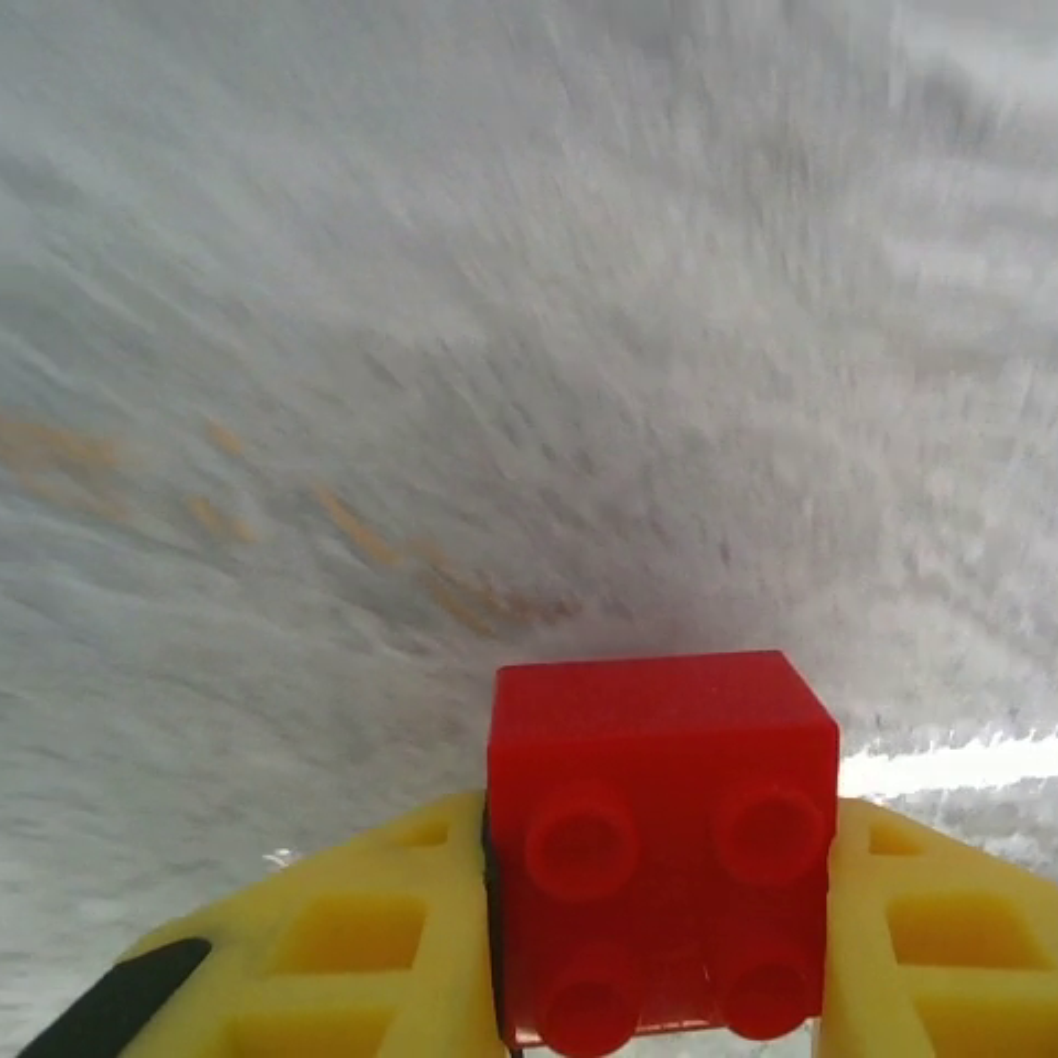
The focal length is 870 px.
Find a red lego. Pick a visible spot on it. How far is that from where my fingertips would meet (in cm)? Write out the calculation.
Where the fingertips would meet: pixel (655, 855), depth ~ 9.3 cm
Red lego: pixel (664, 787), depth ~ 7.4 cm
Ahead = object depth - fingertip depth = 7.4 - 9.3 = -1.9 cm
Right of the fingertips ~ 0.1 cm
Down from the fingertips ~ -1.3 cm
Straight-line distance = sqrt(ahead**2 + right**2 + down**2) = sqrt((-1.9)**2 + 0.1**2 + (-1.3)**2) = 2.3 cm
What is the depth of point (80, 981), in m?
0.10
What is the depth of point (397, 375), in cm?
9.9
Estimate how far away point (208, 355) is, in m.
0.10
